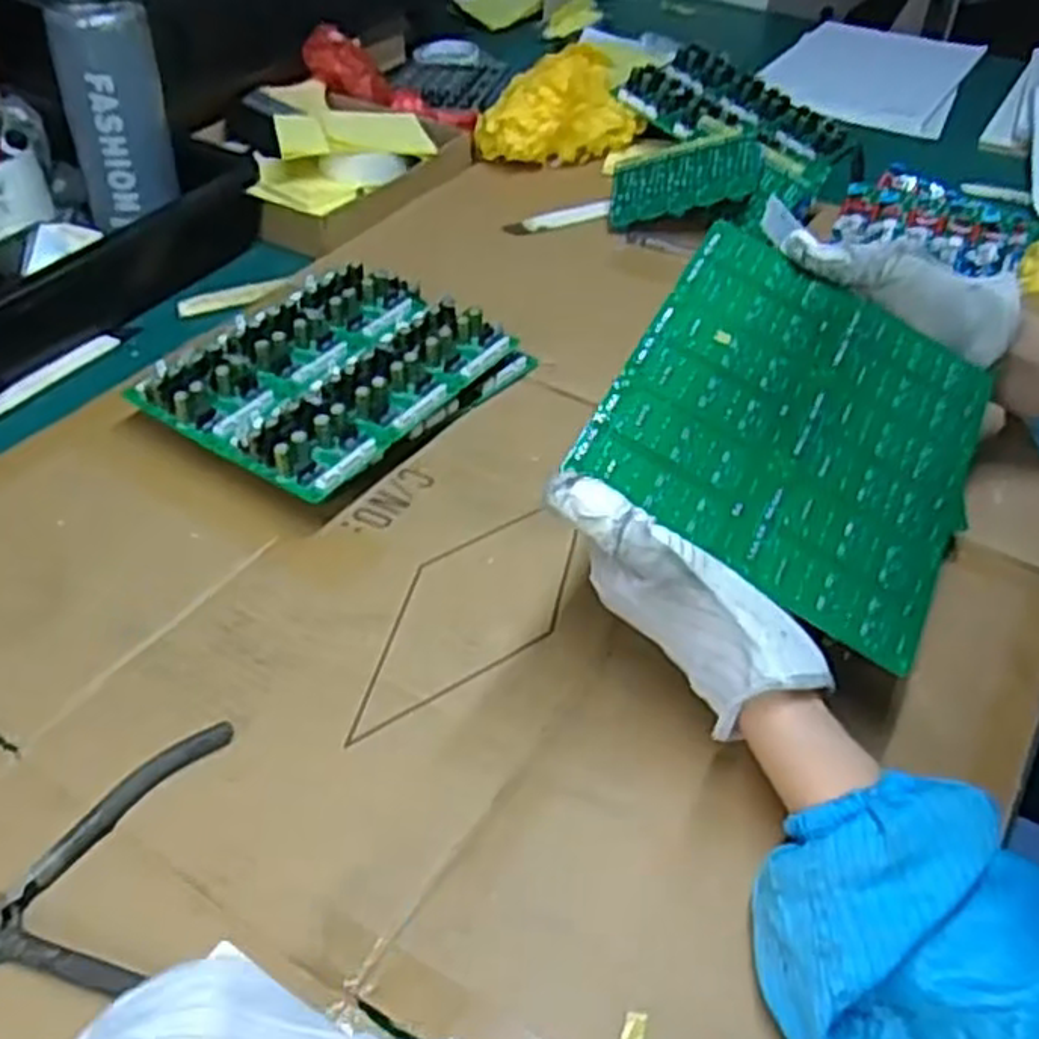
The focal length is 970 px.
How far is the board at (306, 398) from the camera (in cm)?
66.0
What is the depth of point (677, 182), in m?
0.834
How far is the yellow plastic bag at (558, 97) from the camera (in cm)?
95.3
